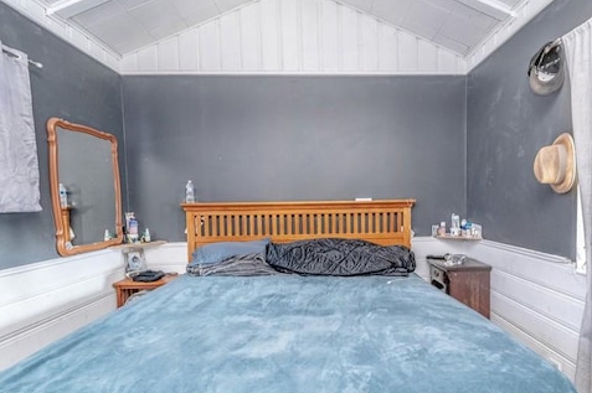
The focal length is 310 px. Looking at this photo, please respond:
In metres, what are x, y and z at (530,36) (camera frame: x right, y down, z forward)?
(1.71, -1.16, 2.14)

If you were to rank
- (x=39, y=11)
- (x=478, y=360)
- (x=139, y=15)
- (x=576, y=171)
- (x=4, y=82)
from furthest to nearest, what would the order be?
(x=139, y=15) → (x=39, y=11) → (x=4, y=82) → (x=576, y=171) → (x=478, y=360)

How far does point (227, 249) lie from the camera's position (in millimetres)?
2884

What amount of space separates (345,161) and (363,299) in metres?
1.71

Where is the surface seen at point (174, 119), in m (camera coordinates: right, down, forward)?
(-1.19, -0.76, 3.43)

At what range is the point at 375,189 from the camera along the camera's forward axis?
3209 mm

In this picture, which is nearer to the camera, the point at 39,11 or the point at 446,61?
the point at 39,11

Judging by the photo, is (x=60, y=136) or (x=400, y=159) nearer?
(x=60, y=136)

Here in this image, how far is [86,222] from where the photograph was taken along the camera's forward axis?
9.31 feet

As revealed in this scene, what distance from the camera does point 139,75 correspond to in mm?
3464

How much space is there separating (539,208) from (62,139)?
3.60 metres

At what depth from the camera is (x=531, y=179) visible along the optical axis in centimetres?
209

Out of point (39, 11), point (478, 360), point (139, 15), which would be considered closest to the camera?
point (478, 360)

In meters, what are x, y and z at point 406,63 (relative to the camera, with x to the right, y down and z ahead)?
(1.17, -1.36, 3.20)

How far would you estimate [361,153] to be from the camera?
3.24m

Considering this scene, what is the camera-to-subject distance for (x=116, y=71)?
3416 mm

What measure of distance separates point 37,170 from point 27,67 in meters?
0.69

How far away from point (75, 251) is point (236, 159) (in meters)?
1.55

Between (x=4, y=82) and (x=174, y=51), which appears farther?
(x=174, y=51)

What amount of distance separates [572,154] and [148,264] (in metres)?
3.67

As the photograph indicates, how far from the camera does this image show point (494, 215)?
2.55m

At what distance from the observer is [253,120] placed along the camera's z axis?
132 inches

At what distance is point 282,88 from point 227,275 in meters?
1.95
